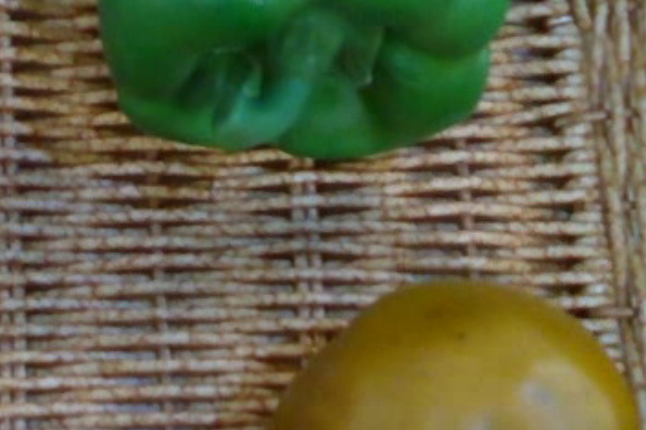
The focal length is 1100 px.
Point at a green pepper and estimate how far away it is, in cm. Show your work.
Position in the image: (313, 17)
Opposite edges: (101, 19), (502, 19)
Size in pixels = 502 - 101 = 401 px
Physical size ~ 6.2 cm
Distance = focal length * physical size / size in pixels = 1100 * 6.2 / 401 = 17.0 cm
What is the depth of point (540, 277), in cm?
22.3
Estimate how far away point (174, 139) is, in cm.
20.6
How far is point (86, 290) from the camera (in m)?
0.217
